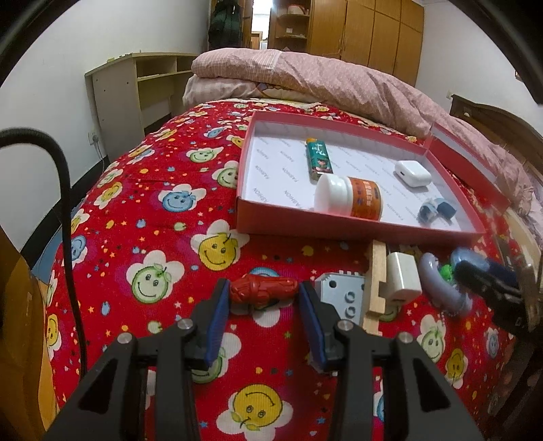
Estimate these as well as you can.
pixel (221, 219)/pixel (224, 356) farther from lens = pixel (221, 219)
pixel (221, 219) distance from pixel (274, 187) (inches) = 2
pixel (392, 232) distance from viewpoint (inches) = 5
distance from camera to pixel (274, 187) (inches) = 7
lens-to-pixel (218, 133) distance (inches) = 10
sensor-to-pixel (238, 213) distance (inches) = 5
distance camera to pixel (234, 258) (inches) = 5
